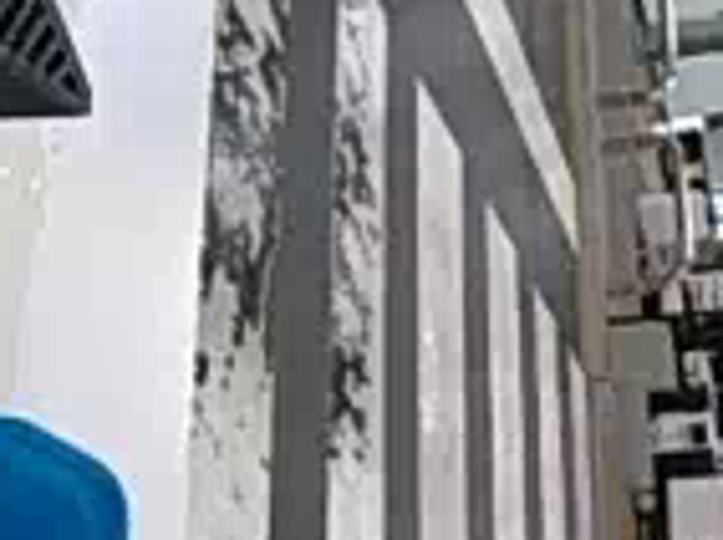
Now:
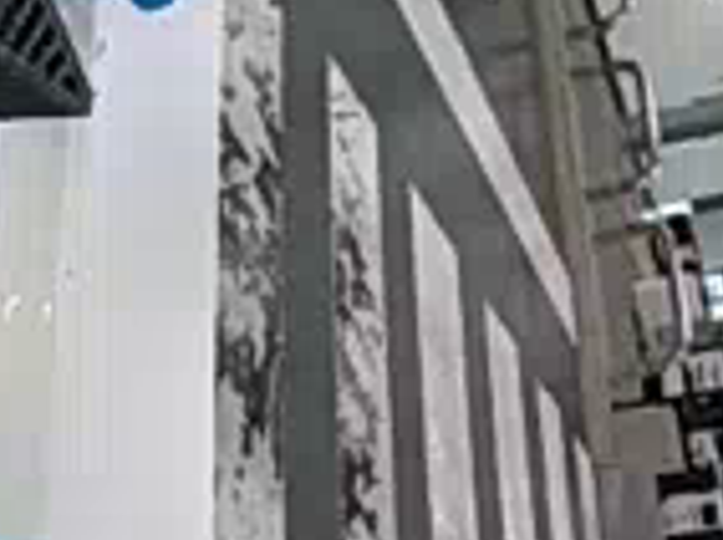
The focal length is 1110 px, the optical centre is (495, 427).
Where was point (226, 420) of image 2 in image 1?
[218, 308]
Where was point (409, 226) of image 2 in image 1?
[415, 123]
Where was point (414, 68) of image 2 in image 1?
out of view
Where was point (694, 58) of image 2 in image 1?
out of view
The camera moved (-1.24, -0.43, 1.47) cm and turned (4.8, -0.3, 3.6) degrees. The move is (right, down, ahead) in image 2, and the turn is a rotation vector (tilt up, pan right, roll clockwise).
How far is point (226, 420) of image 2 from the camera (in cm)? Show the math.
Same point in image 1: (218, 308)
Lens distortion: small
Corrected for the turn = (218, 308) rotated by (-4.8, 0.3, -3.6) degrees = (222, 419)
Shift in x = 222 - 226 = -4 px, too small to triangulate
Depth by eye ≈ 233.8 cm
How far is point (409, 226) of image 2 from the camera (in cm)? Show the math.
Same point in image 1: (415, 123)
Lens distortion: small
Corrected for the turn = (415, 123) rotated by (-4.8, 0.3, -3.6) degrees = (407, 226)
Shift in x = 407 - 409 = -2 px, too small to triangulate
Depth by eye ≈ 397.1 cm
